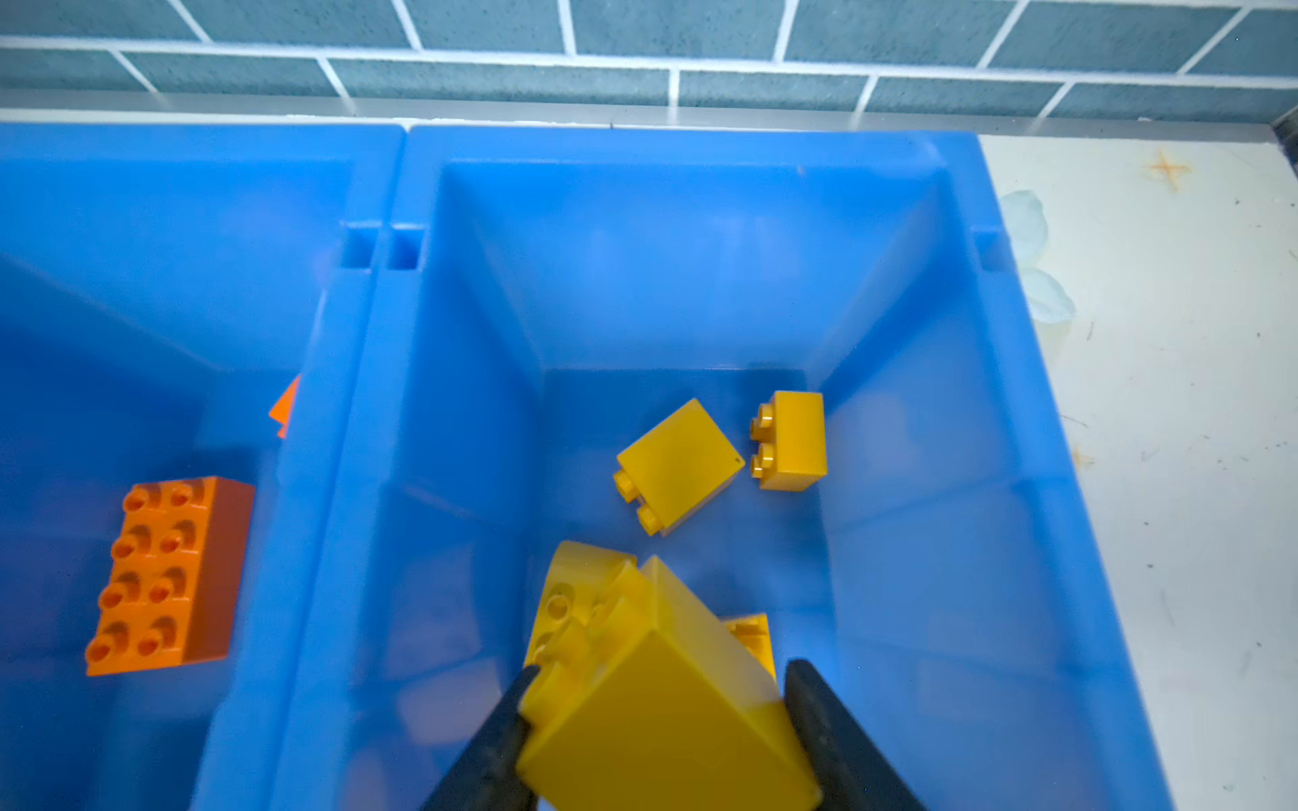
Keeping the yellow lego at 682,463 where it is, which way must the orange brick at 169,598 be moved to reach it, right or left?
Answer: right
To get the orange brick at 169,598 to the yellow lego at 682,463, which way does it have to go in the frame: down or up?
Answer: up
Is the yellow lego at 682,463 narrow enough for fingers limited to a 3 in opening? Reply YES or NO.
Answer: YES
